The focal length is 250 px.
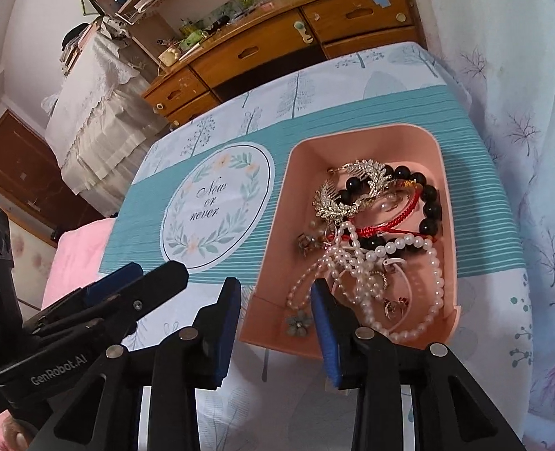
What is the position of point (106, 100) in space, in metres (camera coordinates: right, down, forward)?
(-0.937, -0.690, 1.012)

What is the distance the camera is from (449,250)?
0.148 m

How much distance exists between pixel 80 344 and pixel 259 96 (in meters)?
0.486

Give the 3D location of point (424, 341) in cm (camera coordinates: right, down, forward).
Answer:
(10.5, 8.2, 14.2)

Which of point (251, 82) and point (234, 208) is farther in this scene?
point (251, 82)

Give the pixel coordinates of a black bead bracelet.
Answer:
(430, 206)

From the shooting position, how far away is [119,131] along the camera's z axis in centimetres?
111.5

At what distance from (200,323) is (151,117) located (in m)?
1.434

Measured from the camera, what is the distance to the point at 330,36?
2.222ft

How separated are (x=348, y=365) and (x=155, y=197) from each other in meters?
0.498

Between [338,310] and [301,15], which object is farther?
[301,15]

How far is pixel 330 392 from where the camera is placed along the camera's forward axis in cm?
16.8

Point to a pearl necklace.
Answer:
[350,267]

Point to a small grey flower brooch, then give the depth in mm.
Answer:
(299, 324), 193 mm

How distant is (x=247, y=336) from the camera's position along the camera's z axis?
0.573ft

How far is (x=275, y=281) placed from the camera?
0.659ft

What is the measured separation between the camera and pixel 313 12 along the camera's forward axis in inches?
23.66

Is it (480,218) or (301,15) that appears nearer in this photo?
(480,218)

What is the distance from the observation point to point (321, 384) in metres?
0.175

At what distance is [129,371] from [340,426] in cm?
17.5

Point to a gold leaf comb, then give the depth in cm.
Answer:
(328,206), 23.0 cm
